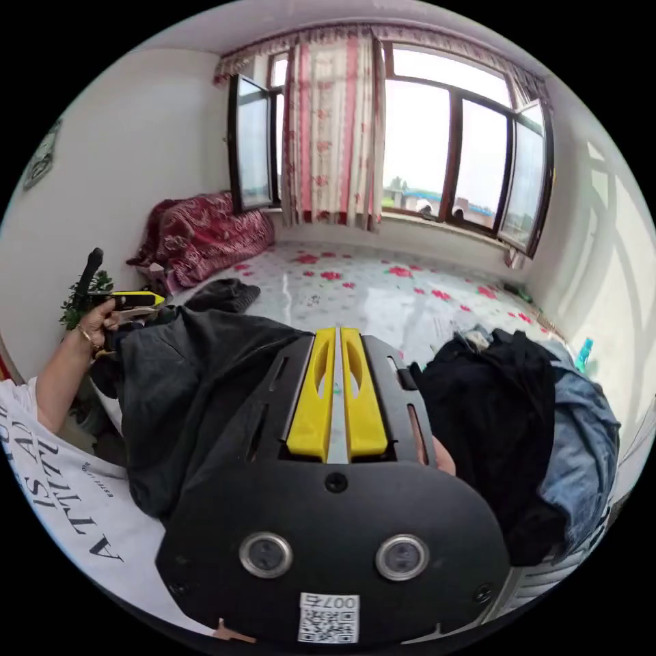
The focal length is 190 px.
What distance is the surface at (x=244, y=258) from the camera at? [metres]
=> 1.73 m
What is the distance between the camera and the surface at (x=224, y=199)? [metres]
=> 1.46 m
Is it more than 2 m from the camera to the surface at (x=209, y=286)?
=> Nope
